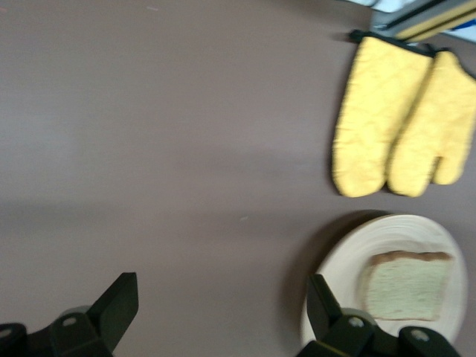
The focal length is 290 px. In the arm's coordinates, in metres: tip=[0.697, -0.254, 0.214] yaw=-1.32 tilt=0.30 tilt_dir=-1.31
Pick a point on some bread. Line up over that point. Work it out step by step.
Bread: pixel (402, 282)
Where the gripper would land: (182, 216)
Gap right in the image ≈ 0.328 m
Gap up in the image ≈ -0.122 m
Image right, in the arm's axes = (cos(yaw), sin(yaw)) = (cos(-1.32), sin(-1.32)) = (0.248, -0.969)
Image up, in the arm's axes = (-sin(yaw), cos(yaw)) = (0.969, 0.248)
Move = gap right × image right + gap up × image up = 0.328 × (0.248, -0.969) + (-0.122) × (0.969, 0.248) = (-0.037, -0.348) m
Goal = tip + move = (0.697, -0.254) + (-0.037, -0.348) = (0.660, -0.602) m
Length of the move = √((-0.037)² + (-0.348)²) = 0.350 m
Lined up to begin with (within 0.02 m)? 0.350 ≥ 0.02, so no
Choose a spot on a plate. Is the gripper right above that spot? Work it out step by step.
Plate: pixel (394, 232)
Where the gripper would land: (182, 216)
Gap right in the image ≈ 0.311 m
Gap up in the image ≈ -0.042 m
Image right, in the arm's axes = (cos(yaw), sin(yaw)) = (cos(-1.32), sin(-1.32)) = (0.248, -0.969)
Image up, in the arm's axes = (-sin(yaw), cos(yaw)) = (0.969, 0.248)
Move = gap right × image right + gap up × image up = 0.311 × (0.248, -0.969) + (-0.042) × (0.969, 0.248) = (0.036, -0.312) m
Goal = tip + move = (0.697, -0.254) + (0.036, -0.312) = (0.733, -0.566) m
Length of the move = √(0.036² + (-0.312)²) = 0.314 m
Lined up (within 0.02 m)? 0.314 ≥ 0.02, so no
